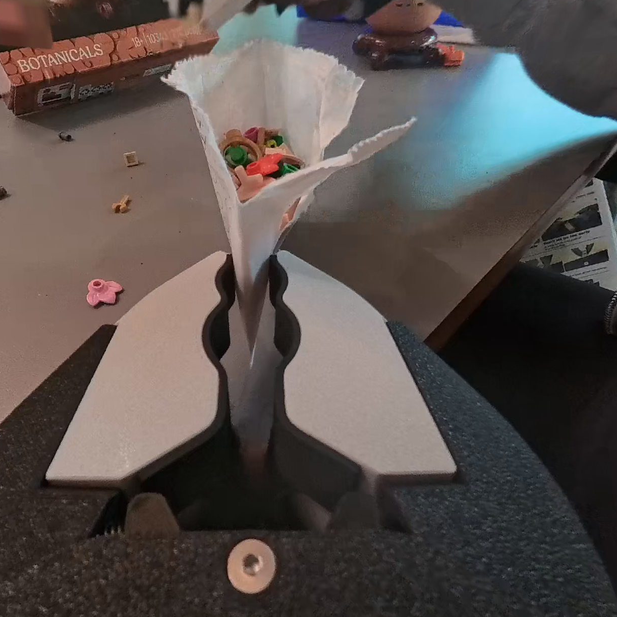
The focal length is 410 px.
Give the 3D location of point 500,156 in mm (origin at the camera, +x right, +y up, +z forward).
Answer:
(121, 102, 281)

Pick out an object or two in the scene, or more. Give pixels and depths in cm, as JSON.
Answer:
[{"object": "white paper bag", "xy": [271, 93], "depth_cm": 15.7}, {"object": "pink flower", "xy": [103, 292], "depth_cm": 17.0}, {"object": "grey table", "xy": [31, 324], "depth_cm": 15.8}, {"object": "brown pot model", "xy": [402, 19], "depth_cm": 38.2}]

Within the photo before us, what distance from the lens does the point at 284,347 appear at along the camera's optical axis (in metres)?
0.108

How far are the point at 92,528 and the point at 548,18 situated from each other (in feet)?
1.041

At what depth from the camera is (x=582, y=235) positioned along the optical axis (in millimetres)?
740

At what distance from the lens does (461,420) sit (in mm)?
78

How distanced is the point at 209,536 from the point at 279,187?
0.074m

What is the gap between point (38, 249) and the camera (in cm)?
19.1

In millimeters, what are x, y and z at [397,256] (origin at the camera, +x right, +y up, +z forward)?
(40, 27, 203)

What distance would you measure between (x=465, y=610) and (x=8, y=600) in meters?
0.052

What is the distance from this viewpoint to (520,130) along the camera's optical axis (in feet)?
1.019

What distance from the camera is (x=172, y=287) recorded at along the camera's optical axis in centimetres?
10.4

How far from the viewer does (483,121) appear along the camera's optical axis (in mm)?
323

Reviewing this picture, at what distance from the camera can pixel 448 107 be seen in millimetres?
339
